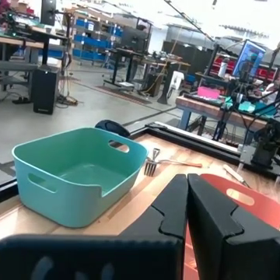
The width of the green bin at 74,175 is 8.2 in.
